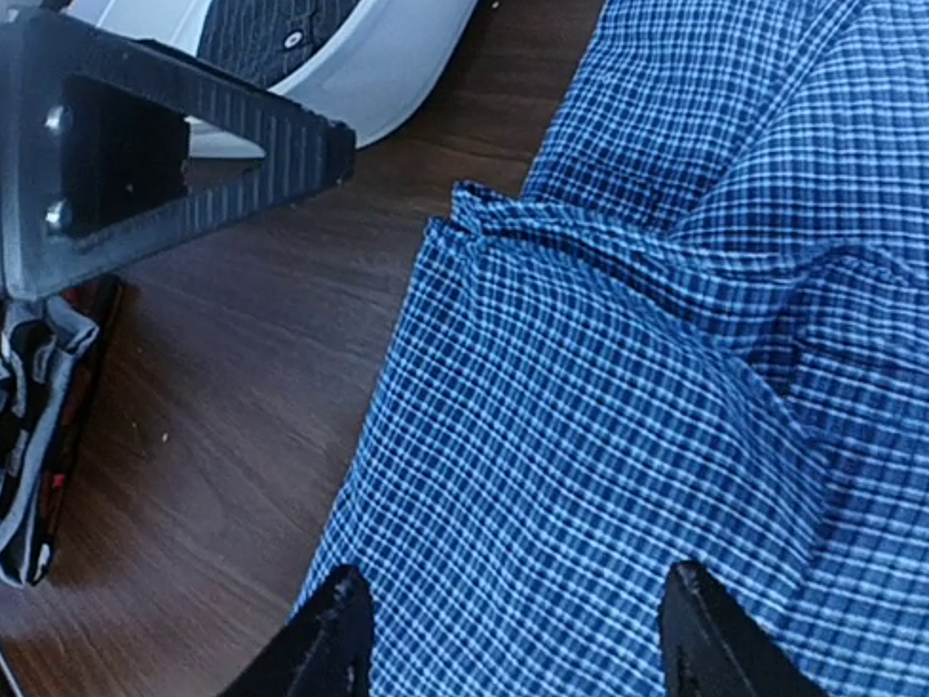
Q1. How far ahead, along the approach direction, is the cloth at column 774, row 335 from the gripper fingers, in cm?
A1. 9.4 centimetres

Q2. For the next grasp on the cloth at column 774, row 335, shift left or shift right?
A2. right

